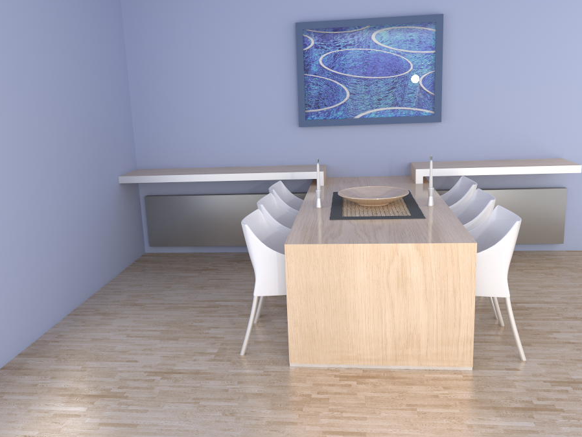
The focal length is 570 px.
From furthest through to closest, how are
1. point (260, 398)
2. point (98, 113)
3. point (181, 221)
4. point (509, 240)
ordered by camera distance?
1. point (181, 221)
2. point (98, 113)
3. point (509, 240)
4. point (260, 398)

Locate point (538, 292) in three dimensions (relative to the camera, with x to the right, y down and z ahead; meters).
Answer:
(1.82, 0.54, 4.27)

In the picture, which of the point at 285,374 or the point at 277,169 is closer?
the point at 285,374

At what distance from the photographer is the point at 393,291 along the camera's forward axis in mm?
3096

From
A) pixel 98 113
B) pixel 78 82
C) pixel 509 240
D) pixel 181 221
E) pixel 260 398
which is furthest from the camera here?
pixel 181 221

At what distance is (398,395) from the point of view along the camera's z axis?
2.92m

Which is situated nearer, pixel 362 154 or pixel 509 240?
pixel 509 240

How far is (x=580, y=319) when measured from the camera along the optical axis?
12.3 ft

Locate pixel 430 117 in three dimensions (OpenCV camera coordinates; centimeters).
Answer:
(122, -88, 507)

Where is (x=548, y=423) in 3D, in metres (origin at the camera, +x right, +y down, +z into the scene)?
(1.17, 0.93, 2.65)

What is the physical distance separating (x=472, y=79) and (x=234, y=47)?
6.96ft

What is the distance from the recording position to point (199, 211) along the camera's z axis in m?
5.47

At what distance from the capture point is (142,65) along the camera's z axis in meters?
5.30

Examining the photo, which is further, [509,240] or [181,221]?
[181,221]

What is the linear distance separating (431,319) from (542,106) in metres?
2.82

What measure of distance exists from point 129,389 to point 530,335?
239 cm

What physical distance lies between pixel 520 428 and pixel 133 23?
4.52 meters

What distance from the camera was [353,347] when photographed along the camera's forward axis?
3.19m

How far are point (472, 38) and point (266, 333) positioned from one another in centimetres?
311

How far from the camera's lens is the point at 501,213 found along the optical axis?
3.49 metres

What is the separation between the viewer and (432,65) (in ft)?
16.3

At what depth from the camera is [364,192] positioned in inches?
167

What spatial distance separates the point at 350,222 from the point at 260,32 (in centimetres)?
239
